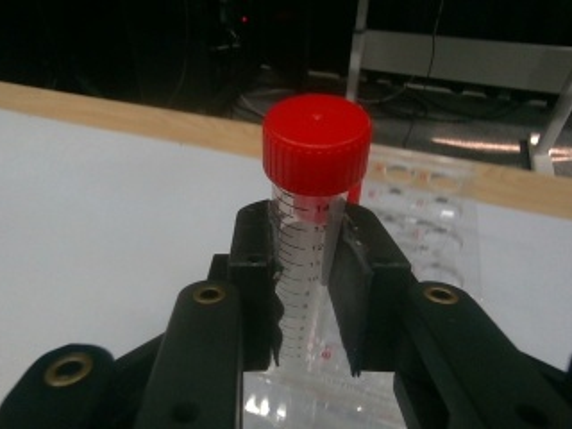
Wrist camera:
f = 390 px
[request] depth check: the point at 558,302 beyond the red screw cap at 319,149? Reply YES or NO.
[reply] YES
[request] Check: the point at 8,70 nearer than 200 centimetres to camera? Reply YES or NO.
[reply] YES
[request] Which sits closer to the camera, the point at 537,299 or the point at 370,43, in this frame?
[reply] point at 537,299
